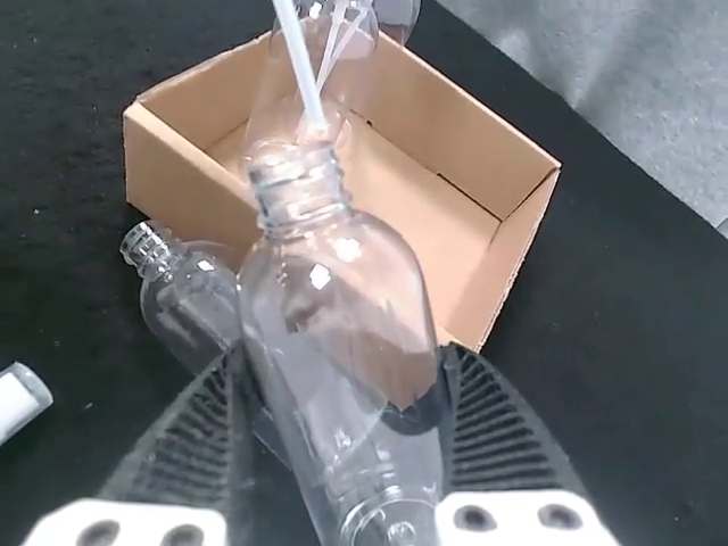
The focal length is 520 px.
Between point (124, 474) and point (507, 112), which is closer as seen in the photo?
point (124, 474)

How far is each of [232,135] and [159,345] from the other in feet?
0.380

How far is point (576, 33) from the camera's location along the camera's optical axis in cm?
36.9

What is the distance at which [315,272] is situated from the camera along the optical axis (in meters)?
0.119

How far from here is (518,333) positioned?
0.261 meters

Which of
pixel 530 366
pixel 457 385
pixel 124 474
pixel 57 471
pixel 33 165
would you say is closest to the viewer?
pixel 124 474

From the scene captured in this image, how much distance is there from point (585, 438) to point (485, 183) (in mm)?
139

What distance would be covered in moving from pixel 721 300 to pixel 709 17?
0.184 meters

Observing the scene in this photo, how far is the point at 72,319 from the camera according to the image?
188 millimetres

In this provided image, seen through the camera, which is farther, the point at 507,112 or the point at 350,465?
the point at 507,112

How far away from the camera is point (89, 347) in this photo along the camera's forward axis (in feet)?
0.607

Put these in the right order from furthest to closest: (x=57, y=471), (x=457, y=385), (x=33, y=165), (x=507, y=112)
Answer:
(x=507, y=112) > (x=33, y=165) > (x=57, y=471) > (x=457, y=385)

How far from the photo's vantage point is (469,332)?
20.7cm

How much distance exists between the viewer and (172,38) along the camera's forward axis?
276mm

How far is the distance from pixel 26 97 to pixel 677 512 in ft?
1.155

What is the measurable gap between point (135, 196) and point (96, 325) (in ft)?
0.186

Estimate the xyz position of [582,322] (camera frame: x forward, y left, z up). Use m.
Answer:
(0.282, -0.123, -0.030)

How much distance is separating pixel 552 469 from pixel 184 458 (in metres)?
0.067

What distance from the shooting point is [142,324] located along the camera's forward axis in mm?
196

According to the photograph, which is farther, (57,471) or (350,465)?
(57,471)

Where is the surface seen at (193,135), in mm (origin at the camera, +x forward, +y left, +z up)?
(233, 74, 60)

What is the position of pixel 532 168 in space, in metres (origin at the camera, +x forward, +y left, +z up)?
(0.270, -0.091, 0.052)

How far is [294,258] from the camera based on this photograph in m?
0.120
